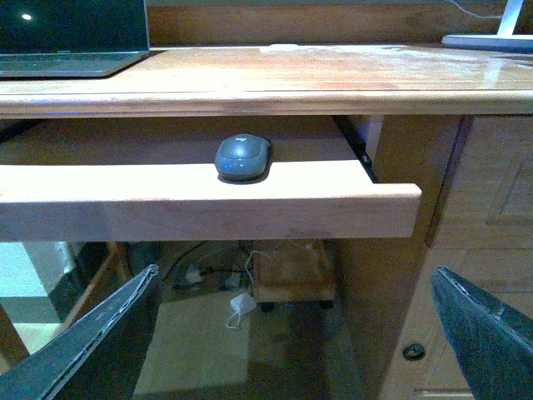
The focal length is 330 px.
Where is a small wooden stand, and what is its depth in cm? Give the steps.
Pixel: (291, 270)
Edge pixels: (251, 271), (334, 271)
Size in the image = 334 - 251 = 83 px
Real size ≈ 26.3 cm
Depth = focal length × real size / size in the image = 330 × 26.3 / 83 = 104.6 cm
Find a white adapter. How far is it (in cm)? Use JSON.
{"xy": [242, 304], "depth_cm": 104.6}
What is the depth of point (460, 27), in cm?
70.1
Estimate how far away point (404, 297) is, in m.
0.556
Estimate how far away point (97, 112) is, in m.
0.343
